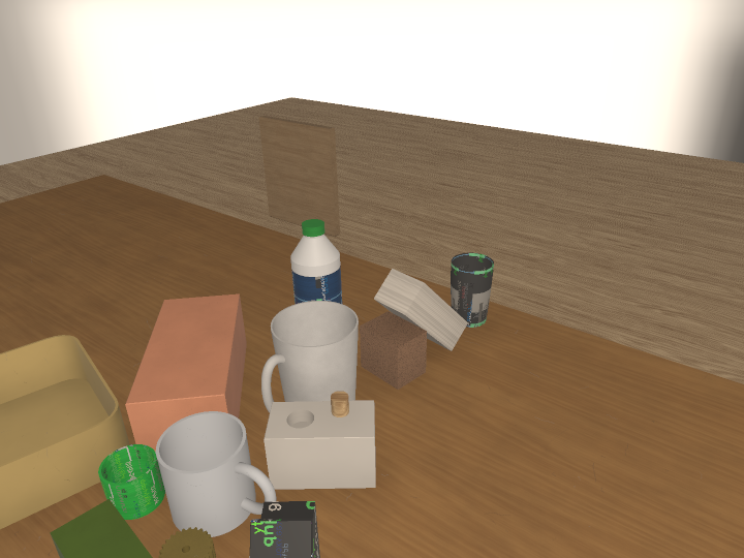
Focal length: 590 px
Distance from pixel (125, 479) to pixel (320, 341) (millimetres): 245
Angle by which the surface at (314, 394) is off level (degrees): 86
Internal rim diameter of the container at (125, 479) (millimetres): 46
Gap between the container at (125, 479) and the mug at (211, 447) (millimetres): 11
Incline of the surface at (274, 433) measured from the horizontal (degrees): 1
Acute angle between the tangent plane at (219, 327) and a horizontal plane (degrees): 0
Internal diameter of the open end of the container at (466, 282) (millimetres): 55
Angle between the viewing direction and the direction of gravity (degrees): 62
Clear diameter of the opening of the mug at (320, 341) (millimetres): 89
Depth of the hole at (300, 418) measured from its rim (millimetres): 15
